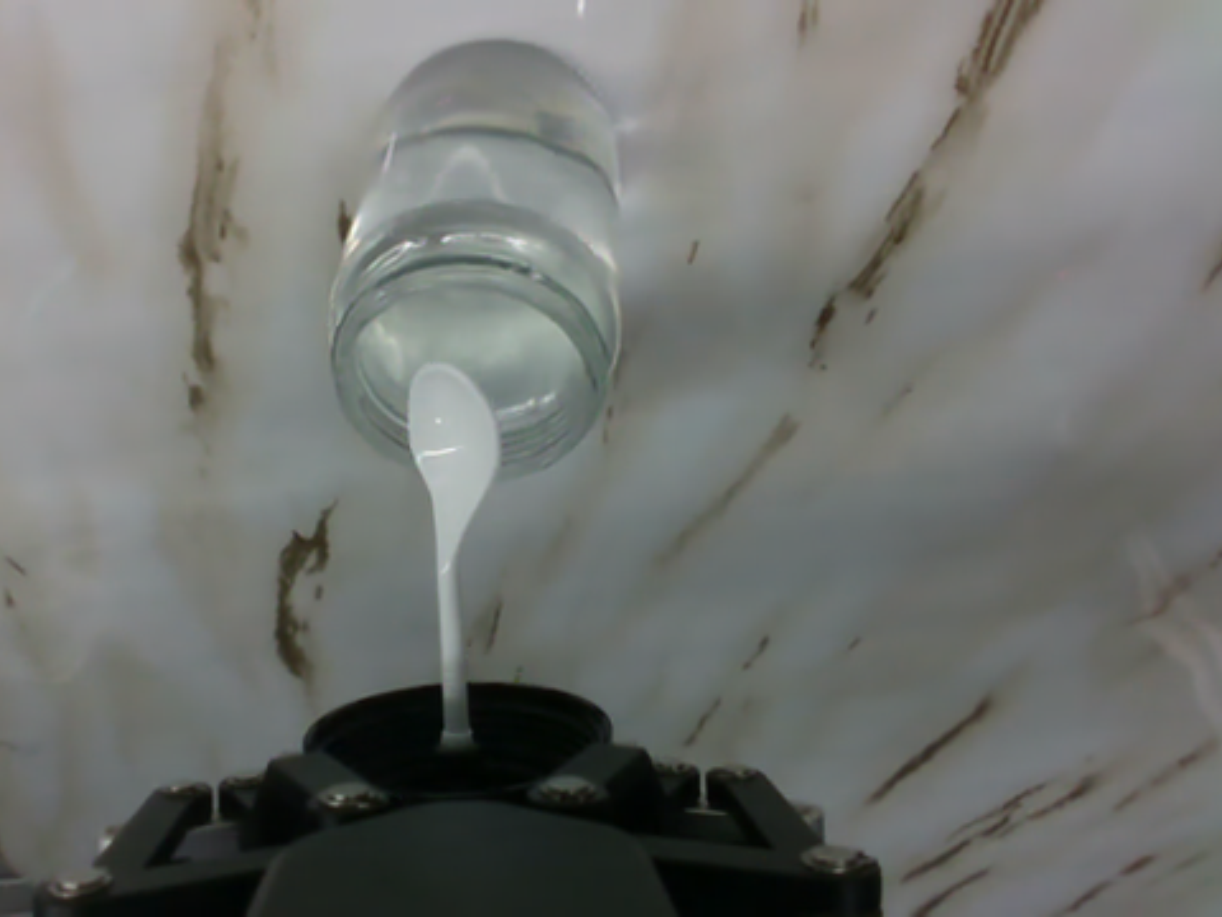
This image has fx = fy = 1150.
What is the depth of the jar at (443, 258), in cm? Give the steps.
Real span ≈ 5.9 cm
Opposite edges: (342, 258), (612, 258)
Span in pixels = 612 − 342 = 270 px
Depth = focal length × real span / span in pixels = 1150 × 5.9 / 270 = 25.1 cm
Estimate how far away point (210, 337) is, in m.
0.369
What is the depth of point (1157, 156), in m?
0.303
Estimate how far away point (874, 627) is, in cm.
44.1
